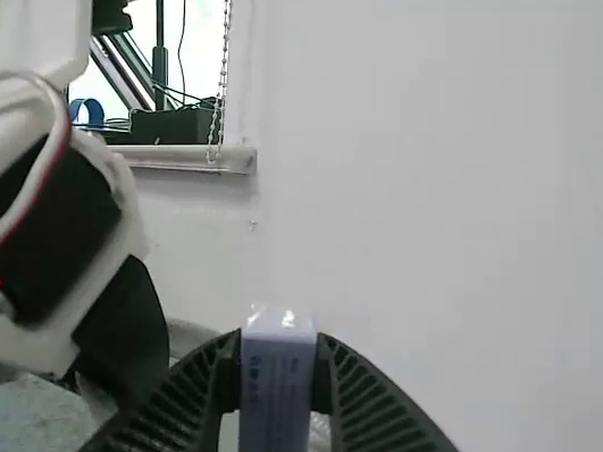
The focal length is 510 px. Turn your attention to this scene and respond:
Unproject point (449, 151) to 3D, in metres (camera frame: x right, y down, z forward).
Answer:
(0.129, -0.065, 0.446)

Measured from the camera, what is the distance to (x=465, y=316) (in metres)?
0.439

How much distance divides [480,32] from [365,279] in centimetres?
24.7

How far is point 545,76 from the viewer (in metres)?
0.391

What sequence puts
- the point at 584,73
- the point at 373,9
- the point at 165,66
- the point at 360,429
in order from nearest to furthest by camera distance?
the point at 360,429
the point at 584,73
the point at 373,9
the point at 165,66

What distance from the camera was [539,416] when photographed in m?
0.396

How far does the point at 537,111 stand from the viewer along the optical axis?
0.394 m

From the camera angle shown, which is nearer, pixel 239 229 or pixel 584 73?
pixel 584 73

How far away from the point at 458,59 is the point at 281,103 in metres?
0.216

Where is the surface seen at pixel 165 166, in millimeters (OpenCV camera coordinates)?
(-191, -83, 724)

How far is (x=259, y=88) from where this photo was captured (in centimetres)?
61.2

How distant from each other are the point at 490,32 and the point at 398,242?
7.68 inches

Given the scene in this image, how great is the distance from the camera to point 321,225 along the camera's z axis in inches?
21.68

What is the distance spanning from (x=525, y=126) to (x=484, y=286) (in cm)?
13.3

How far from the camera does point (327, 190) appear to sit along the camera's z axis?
543mm

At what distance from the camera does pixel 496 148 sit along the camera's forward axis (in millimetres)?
416

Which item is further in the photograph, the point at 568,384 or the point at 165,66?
the point at 165,66
